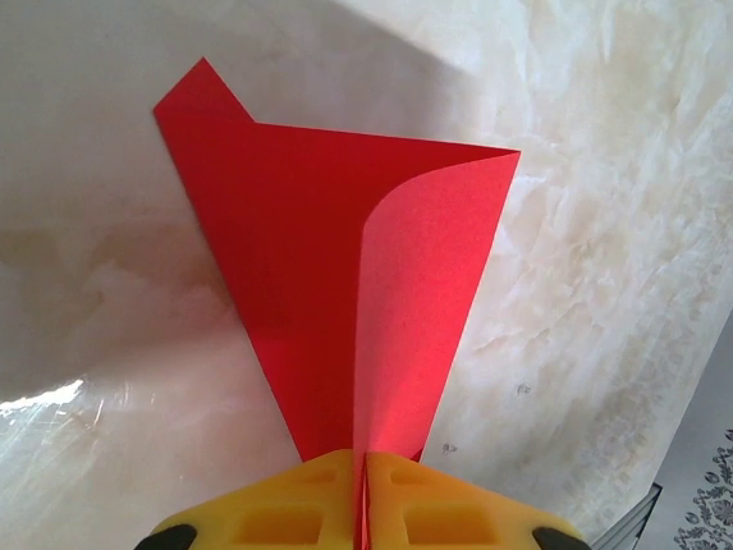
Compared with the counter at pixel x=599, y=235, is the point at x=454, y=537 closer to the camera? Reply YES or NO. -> YES
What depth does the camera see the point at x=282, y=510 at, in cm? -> 7.0
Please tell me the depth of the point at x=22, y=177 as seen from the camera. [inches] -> 3.1
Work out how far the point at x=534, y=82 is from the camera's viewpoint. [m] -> 0.161
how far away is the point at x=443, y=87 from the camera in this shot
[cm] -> 13.5
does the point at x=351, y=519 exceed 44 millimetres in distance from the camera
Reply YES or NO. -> YES
